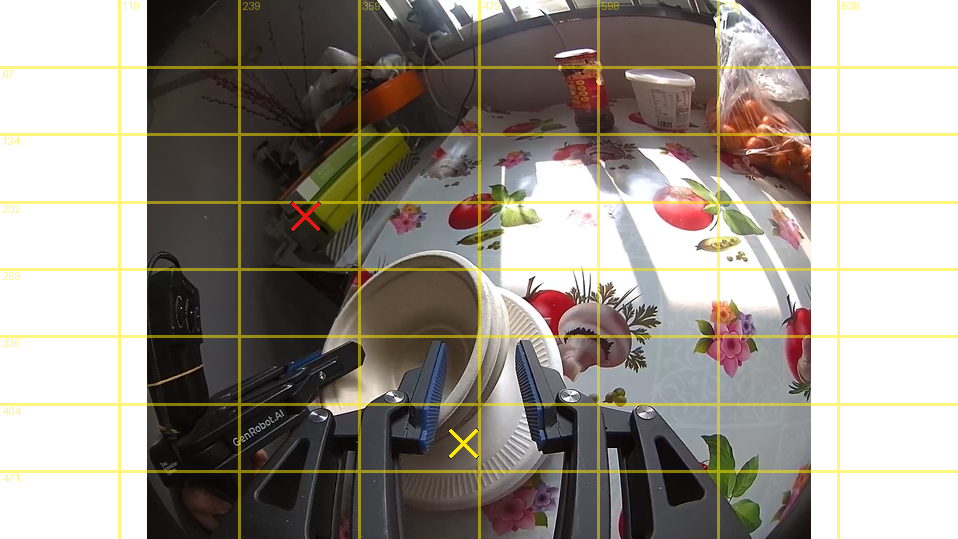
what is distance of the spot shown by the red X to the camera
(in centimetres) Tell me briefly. 40.2 cm or so.
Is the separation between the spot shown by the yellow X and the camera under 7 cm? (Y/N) N.
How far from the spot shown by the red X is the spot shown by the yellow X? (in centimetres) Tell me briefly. About 48.1 cm.
